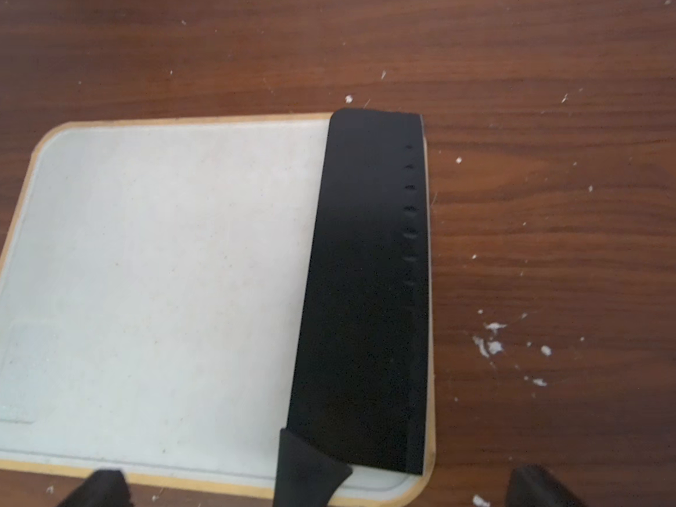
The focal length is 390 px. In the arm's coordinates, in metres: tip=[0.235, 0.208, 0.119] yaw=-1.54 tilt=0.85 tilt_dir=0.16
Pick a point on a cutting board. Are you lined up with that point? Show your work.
Cutting board: pixel (132, 356)
Spot straight below the gripper: (334, 450)
Offset right in the picture ≈ -0.114 m
Offset up in the picture ≈ 0.044 m
Picture right, in the arm's axes = (cos(yaw), sin(yaw)) = (cos(-1.54), sin(-1.54)) = (0.031, -1.000)
Picture up, in the arm's axes = (-sin(yaw), cos(yaw)) = (1.000, 0.031)
Move = offset right * picture right + offset up * picture up = -0.114 * (0.031, -1.000) + 0.044 * (1.000, 0.031) = (0.040, 0.115) m
Goal = tip + move = (0.235, 0.208) + (0.040, 0.115) = (0.275, 0.323) m
Distance to move = sqrt(0.040^2 + 0.115^2) = 0.122 m
Lined up (within 0.02 m)? 0.122 >= 0.02, so no
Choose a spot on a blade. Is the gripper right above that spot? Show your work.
Blade: pixel (360, 373)
Spot straight below the gripper: (334, 450)
Offset right in the picture ≈ 0.014 m
Offset up in the picture ≈ 0.034 m
Picture right, in the arm's axes = (cos(yaw), sin(yaw)) = (cos(-1.54), sin(-1.54)) = (0.031, -1.000)
Picture up, in the arm's axes = (-sin(yaw), cos(yaw)) = (1.000, 0.031)
Move = offset right * picture right + offset up * picture up = 0.014 * (0.031, -1.000) + 0.034 * (1.000, 0.031) = (0.034, -0.013) m
Goal = tip + move = (0.235, 0.208) + (0.034, -0.013) = (0.269, 0.195) m
Distance to move = sqrt(0.034^2 + (-0.013)^2) = 0.036 m
Lined up (within 0.02 m)? 0.036 >= 0.02, so no
